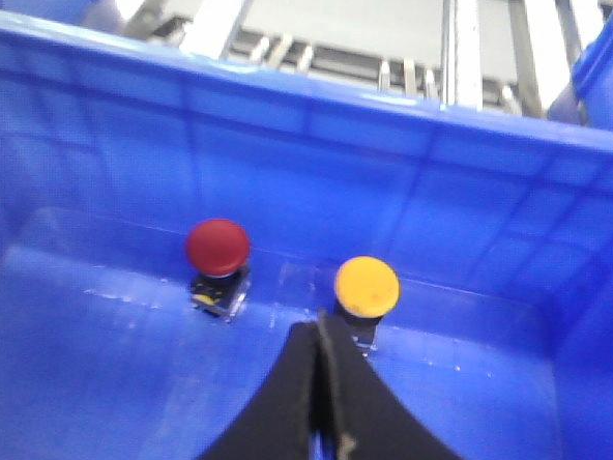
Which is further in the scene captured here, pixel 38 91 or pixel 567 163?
pixel 38 91

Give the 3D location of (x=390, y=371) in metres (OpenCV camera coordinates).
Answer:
(0.056, 0.094, 0.339)

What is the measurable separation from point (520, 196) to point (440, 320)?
0.374ft

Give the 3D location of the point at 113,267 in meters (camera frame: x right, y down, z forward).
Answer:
(-0.135, 0.026, 0.361)

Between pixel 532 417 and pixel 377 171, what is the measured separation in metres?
0.19

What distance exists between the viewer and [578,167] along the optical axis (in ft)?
0.87

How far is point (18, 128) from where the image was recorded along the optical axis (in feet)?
1.04

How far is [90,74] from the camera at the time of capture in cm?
27.2

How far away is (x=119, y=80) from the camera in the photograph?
27.2cm

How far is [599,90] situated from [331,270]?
302 millimetres

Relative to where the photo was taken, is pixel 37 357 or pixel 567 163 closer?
pixel 567 163

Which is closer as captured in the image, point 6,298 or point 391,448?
point 391,448

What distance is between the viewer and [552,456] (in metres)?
0.32

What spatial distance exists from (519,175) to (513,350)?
14.1cm

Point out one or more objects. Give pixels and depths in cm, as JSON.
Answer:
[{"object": "red button", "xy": [216, 247], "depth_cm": 29.6}, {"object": "yellow button", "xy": [366, 284], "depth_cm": 29.2}]

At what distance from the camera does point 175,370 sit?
0.33 m

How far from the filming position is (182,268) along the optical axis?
0.36 metres

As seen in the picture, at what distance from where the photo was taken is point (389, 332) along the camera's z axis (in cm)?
35.4
